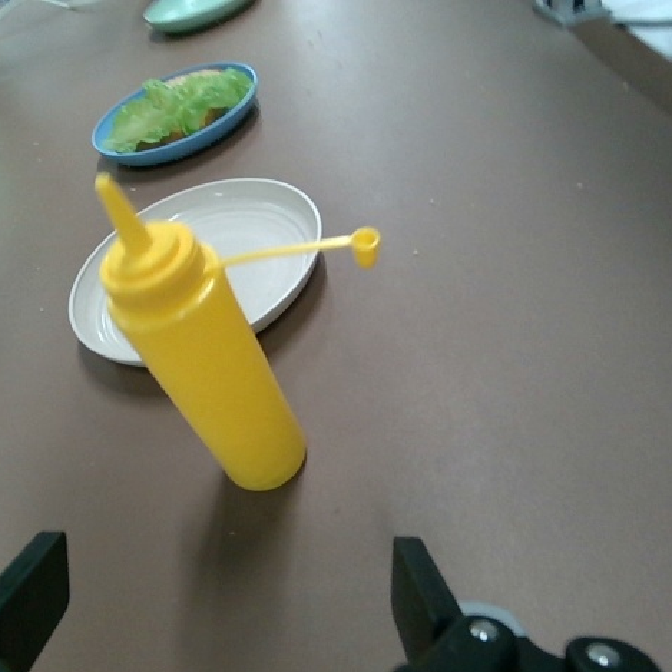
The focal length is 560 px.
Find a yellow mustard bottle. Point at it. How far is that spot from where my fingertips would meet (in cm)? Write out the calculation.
Where the fingertips would meet: at (235, 548), depth ≈ 16.4 cm
Yellow mustard bottle: at (174, 304), depth ≈ 19.5 cm
Forward = object depth − fingertip depth = 19.5 − 16.4 = 3.1 cm
Right of the fingertips ≈ -2.3 cm
Down from the fingertips ≈ -7.4 cm
Distance = √(forward² + right² + down²) = √(3.1² + (-2.3)² + (-7.4)²) = 8.3 cm
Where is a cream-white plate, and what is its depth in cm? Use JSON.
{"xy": [241, 215], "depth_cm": 45.3}
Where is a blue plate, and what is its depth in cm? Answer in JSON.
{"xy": [197, 142], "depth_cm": 55.7}
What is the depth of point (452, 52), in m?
0.57
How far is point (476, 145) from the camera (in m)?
0.45
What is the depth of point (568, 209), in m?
0.37
